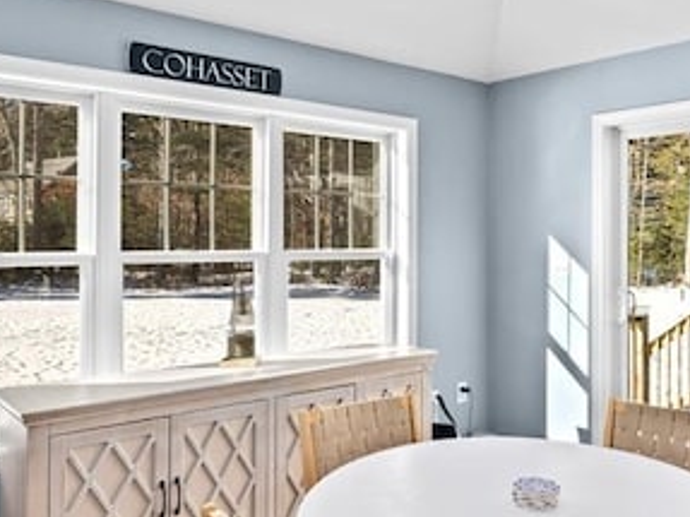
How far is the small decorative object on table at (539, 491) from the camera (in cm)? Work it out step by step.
Edge pixels: (511, 493), (560, 493)
True span: about 12.4 cm
Apparent span = 560 - 511 = 49 px
Focal length: about 710 px
Distance = focal length * true span / apparent span = 710 * 12.4 / 49 = 179.7 cm
